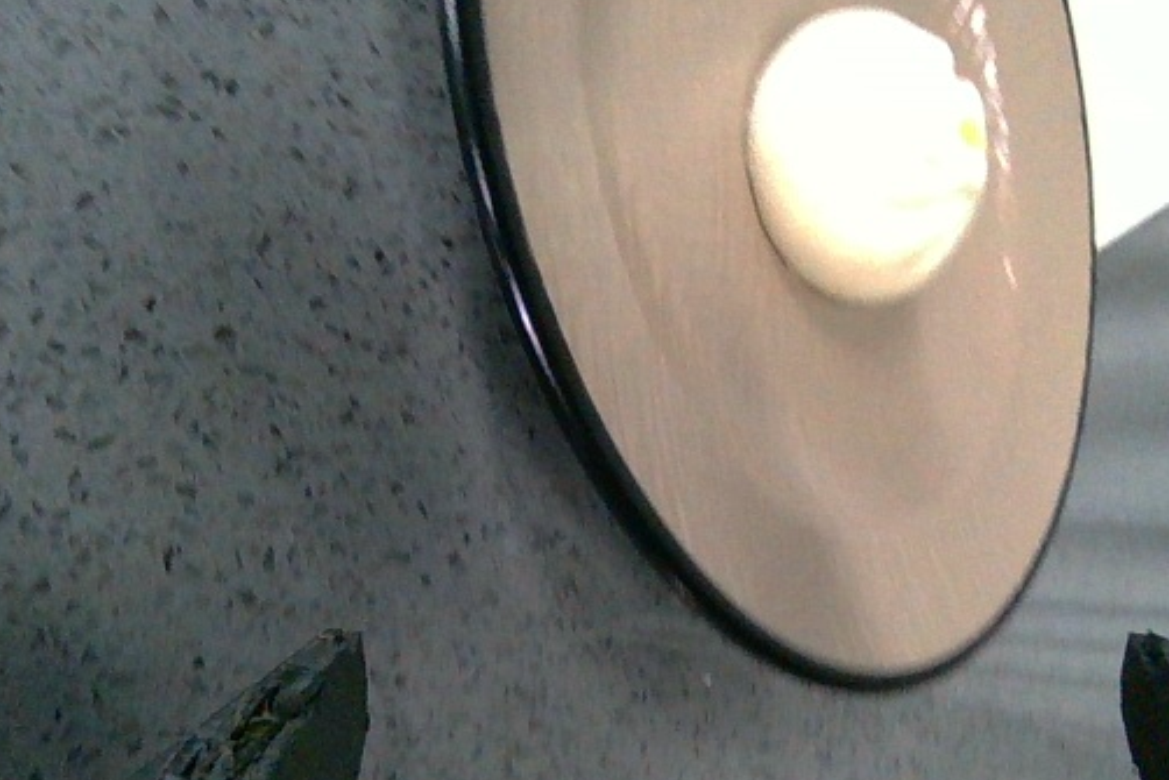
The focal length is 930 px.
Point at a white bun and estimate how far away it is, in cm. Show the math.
Location: (869, 157)
Opposite edges: (868, 8), (868, 303)
Size in pixels = 303 - 8 = 295 px
Physical size ~ 5.8 cm
Distance from the camera = focal length * physical size / size in pixels = 930 * 5.8 / 295 = 18.3 cm
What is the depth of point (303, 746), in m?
0.085
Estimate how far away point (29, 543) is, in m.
0.115
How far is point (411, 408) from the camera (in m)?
0.155
